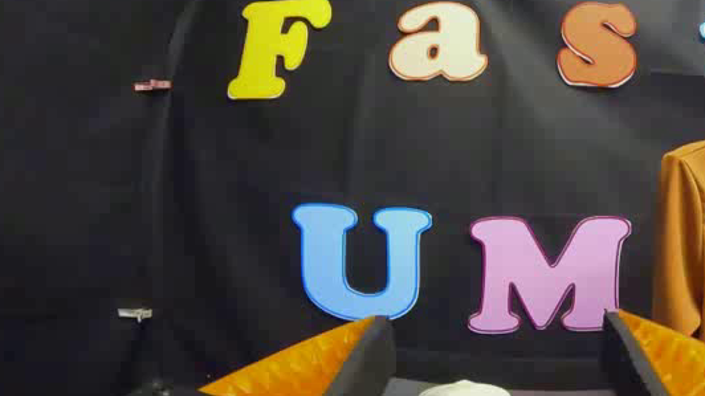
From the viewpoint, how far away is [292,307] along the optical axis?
1.067 m

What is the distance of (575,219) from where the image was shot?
0.841 metres

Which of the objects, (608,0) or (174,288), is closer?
(608,0)

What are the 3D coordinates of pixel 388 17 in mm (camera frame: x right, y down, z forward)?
(71, -530, 1039)

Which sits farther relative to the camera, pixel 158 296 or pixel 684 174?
pixel 158 296

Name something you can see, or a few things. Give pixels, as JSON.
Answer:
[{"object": "black cloth wall", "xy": [68, 199]}]

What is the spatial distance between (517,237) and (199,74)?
100.6 cm

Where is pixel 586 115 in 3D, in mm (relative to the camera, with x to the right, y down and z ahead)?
(519, -207, 853)

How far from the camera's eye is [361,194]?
1022mm

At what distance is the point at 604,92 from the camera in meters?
0.840

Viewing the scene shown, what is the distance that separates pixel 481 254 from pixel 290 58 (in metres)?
0.743

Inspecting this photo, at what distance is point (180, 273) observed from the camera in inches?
45.91

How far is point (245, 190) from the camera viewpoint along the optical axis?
1116 mm

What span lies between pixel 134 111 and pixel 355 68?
676 millimetres

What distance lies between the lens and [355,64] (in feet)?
3.443

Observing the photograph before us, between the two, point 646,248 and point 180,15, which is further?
point 180,15

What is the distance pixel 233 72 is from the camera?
1156mm

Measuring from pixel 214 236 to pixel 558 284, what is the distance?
2.836 feet
